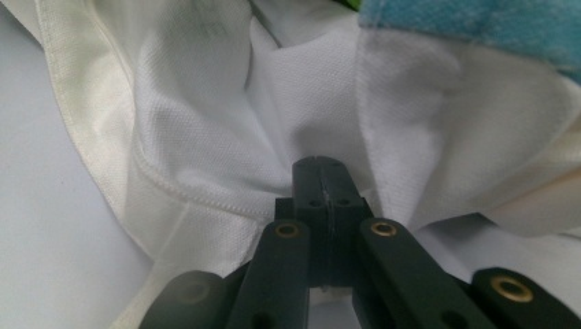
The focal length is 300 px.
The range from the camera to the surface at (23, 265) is 115 mm.
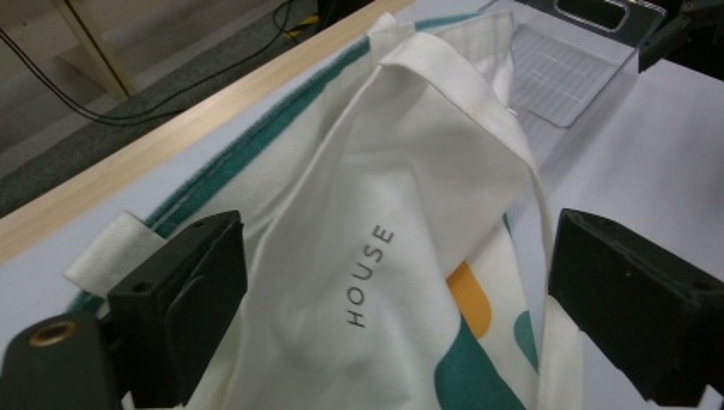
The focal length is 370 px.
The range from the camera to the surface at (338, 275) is 179 mm.
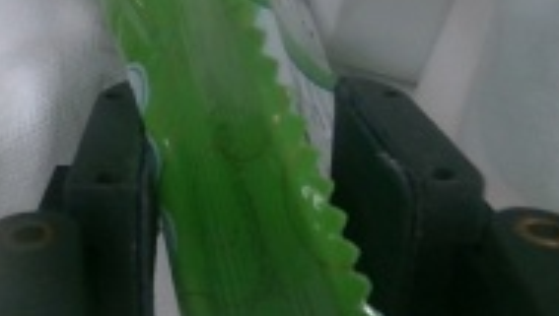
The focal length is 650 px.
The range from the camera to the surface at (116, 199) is 72 mm.
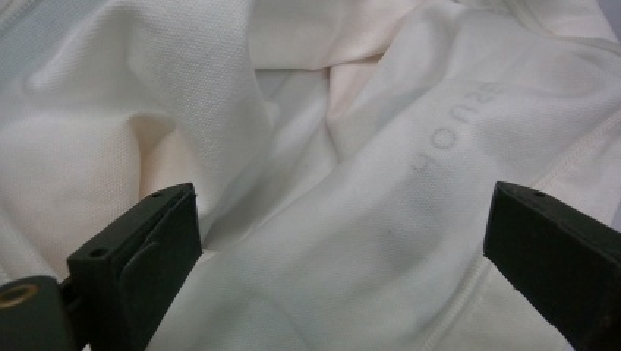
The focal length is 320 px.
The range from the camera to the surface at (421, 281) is 116 mm.
